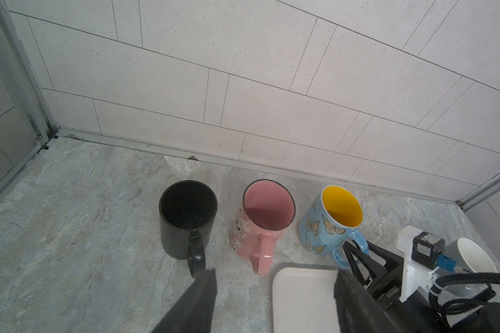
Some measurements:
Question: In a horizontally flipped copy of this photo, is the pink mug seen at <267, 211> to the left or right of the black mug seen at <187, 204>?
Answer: Left

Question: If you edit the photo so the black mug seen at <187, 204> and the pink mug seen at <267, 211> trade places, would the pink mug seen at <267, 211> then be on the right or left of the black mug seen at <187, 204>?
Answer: Left

